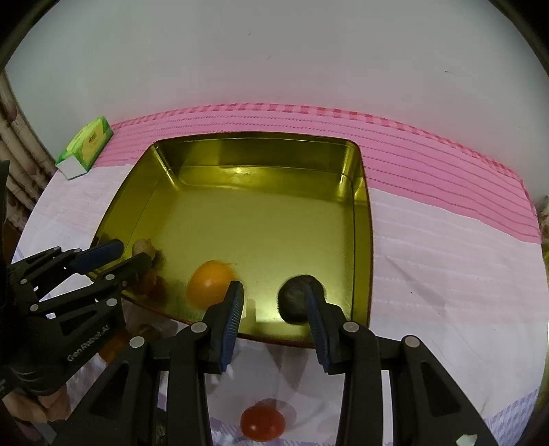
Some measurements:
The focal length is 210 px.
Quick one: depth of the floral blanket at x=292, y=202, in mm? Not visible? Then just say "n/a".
n/a
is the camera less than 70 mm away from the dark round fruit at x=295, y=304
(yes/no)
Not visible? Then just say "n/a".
no
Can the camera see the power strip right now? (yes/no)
no
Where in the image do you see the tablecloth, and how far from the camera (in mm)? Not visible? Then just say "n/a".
x=429, y=247, 167 mm
